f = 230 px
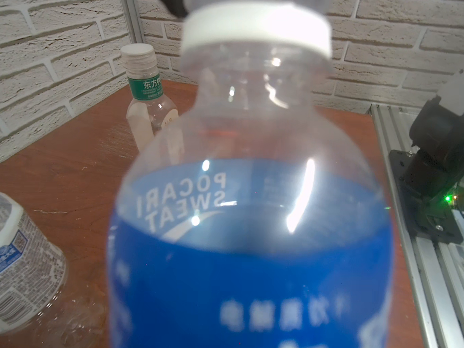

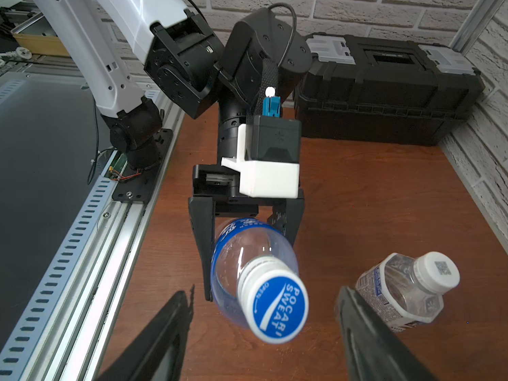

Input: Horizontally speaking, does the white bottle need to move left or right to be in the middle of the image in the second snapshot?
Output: left
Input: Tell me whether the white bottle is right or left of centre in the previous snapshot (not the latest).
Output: left
